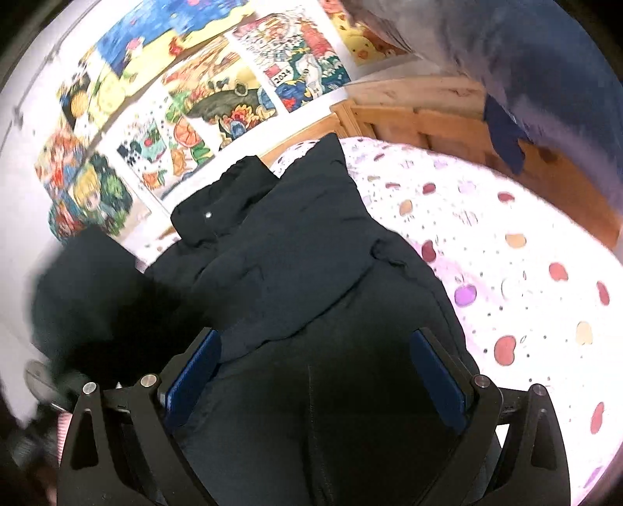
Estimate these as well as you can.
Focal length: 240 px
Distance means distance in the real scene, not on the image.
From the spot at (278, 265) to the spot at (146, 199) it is 0.753 m.
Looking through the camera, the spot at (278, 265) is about 0.251 m away.
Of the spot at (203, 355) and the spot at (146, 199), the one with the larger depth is the spot at (146, 199).
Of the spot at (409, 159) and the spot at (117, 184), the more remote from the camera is the spot at (117, 184).
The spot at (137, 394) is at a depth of 0.055 m.
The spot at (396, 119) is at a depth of 0.467 m.
